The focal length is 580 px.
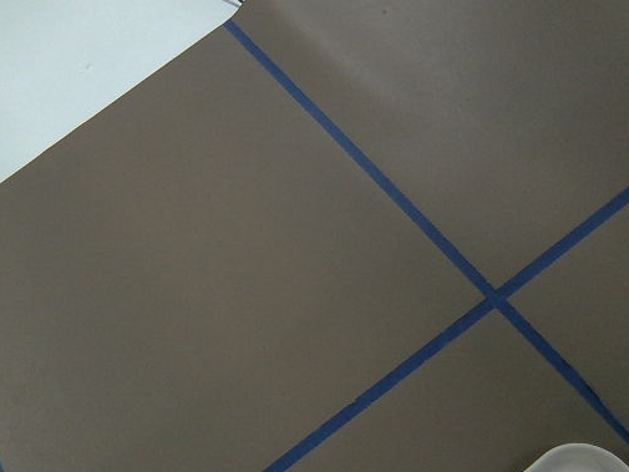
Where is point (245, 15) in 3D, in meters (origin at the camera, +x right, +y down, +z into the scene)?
(-0.072, -0.230, 0.613)

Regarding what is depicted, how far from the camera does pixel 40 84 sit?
2.574ft

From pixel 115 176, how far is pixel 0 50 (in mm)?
427

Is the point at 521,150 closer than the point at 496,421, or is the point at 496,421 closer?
the point at 496,421

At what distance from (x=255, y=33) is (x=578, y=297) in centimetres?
39.7

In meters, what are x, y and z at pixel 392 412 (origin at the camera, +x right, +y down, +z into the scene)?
(0.057, 0.129, 0.421)

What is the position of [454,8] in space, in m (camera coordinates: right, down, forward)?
(0.132, -0.216, 0.566)

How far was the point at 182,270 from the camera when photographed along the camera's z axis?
504mm

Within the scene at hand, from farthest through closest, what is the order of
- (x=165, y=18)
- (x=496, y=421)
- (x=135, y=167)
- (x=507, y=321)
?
(x=165, y=18) > (x=135, y=167) > (x=507, y=321) > (x=496, y=421)

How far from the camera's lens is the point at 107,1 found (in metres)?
0.828

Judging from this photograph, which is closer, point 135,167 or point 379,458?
point 379,458

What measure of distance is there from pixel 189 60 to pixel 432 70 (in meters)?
0.247

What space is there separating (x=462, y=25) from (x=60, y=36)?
1.861 feet

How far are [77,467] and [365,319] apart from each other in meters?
0.258

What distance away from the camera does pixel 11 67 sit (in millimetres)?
809

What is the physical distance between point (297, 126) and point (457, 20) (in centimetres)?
18.1

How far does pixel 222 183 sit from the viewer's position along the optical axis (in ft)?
1.750

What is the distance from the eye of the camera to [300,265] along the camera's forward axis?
48.4 cm

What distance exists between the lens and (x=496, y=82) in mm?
522

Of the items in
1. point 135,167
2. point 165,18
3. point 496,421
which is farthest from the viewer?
point 165,18

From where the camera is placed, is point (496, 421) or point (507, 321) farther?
point (507, 321)

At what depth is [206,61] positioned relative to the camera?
598mm

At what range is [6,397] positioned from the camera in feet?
1.589
